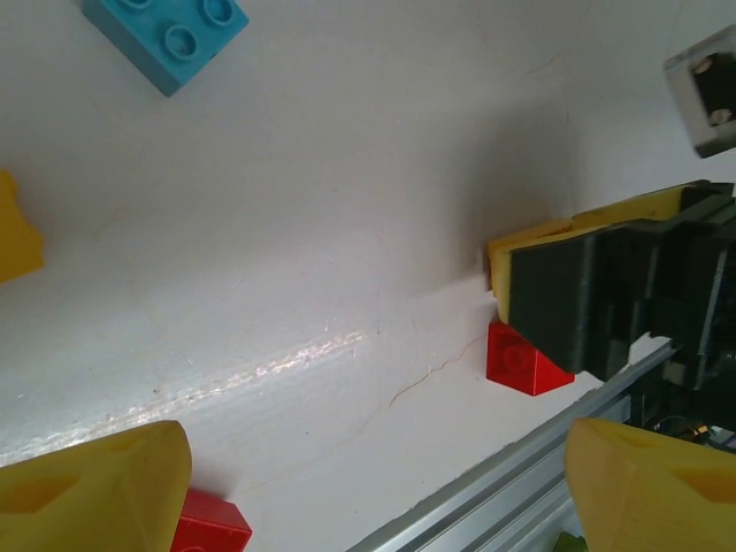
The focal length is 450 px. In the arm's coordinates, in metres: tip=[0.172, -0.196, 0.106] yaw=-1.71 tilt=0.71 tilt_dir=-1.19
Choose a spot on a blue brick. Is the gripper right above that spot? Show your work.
Blue brick: at (169, 39)
Going straight down, the gripper lands at: (226, 348)
Error right in the image ≈ -0.019 m
Error up in the image ≈ 0.098 m
Image right, in the arm's axes = (cos(yaw), sin(yaw)) = (cos(-1.71), sin(-1.71)) = (-0.139, -0.990)
Image up, in the arm's axes = (-sin(yaw), cos(yaw)) = (0.990, -0.139)
Move = error right * image right + error up * image up = -0.019 * (-0.139, -0.990) + 0.098 * (0.990, -0.139) = (0.100, 0.005) m
Goal = tip + move = (0.172, -0.196) + (0.100, 0.005) = (0.272, -0.191) m
Length of the move = sqrt(0.100^2 + 0.005^2) = 0.100 m
Lined up (within 0.02 m)? 0.100 >= 0.02, so no
